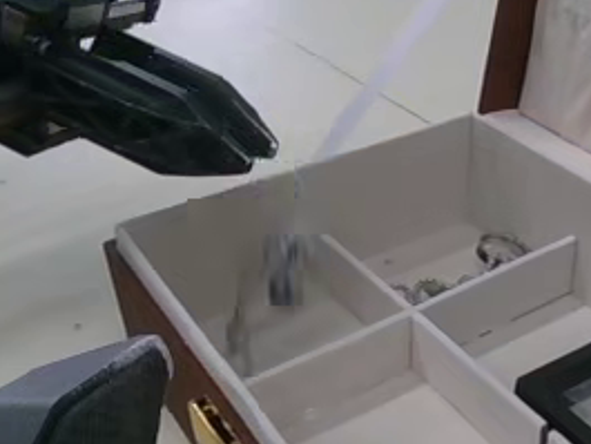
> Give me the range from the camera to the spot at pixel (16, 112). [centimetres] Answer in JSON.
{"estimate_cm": 30.0}
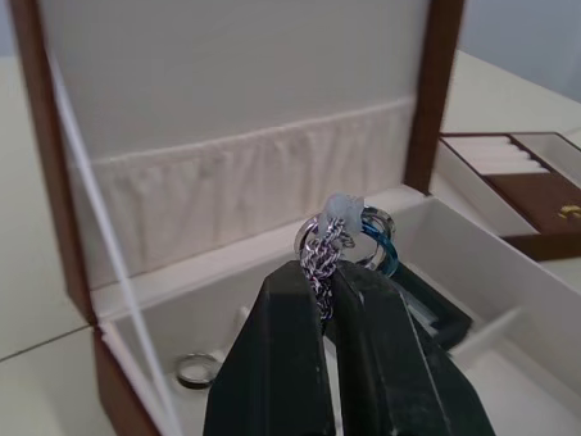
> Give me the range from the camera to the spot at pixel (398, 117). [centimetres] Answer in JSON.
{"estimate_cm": 31.7}
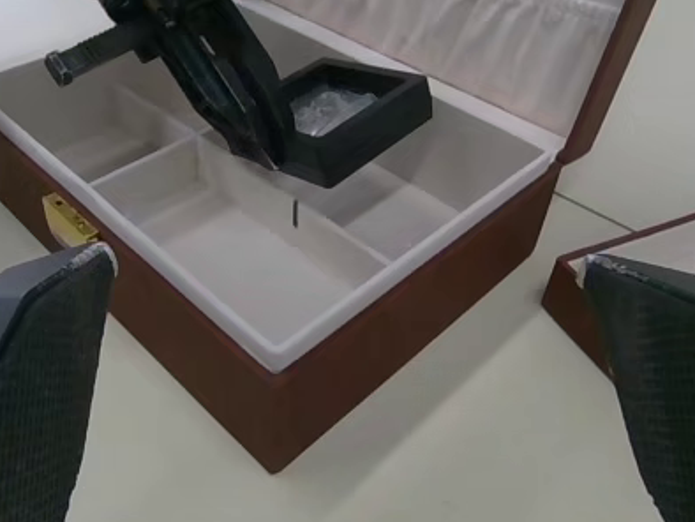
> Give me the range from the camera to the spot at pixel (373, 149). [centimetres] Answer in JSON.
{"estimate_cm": 29.5}
